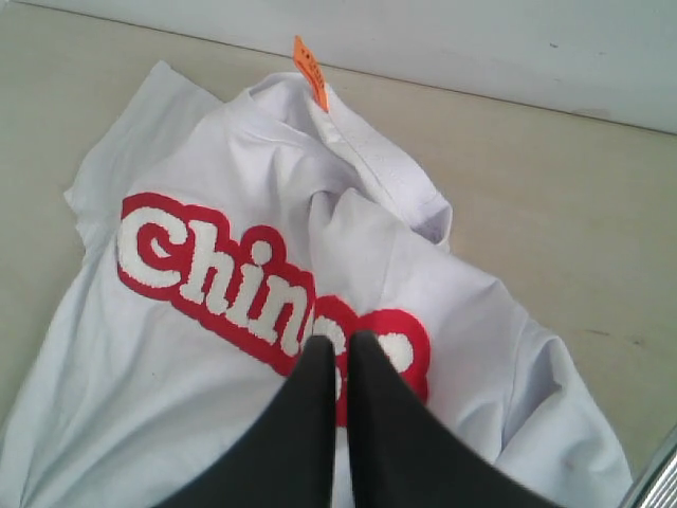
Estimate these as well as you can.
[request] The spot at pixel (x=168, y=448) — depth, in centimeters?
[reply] Looks like 36.2 cm.
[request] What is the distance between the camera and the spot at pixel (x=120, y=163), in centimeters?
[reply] 49.3 cm.
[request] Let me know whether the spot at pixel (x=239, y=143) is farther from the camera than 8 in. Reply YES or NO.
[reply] YES
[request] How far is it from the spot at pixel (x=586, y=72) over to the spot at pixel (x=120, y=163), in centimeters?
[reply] About 40.2 cm apart.
